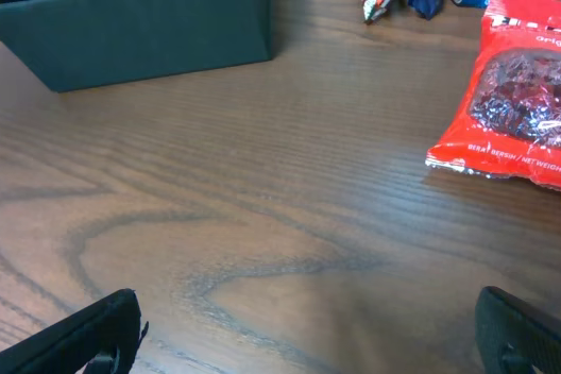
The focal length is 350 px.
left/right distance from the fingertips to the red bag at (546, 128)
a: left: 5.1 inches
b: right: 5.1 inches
b: right: 5.1 inches
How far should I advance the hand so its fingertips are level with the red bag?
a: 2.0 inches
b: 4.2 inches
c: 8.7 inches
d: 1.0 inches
b: 4.2 inches
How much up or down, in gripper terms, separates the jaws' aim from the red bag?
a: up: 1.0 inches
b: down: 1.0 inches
a: up: 1.0 inches
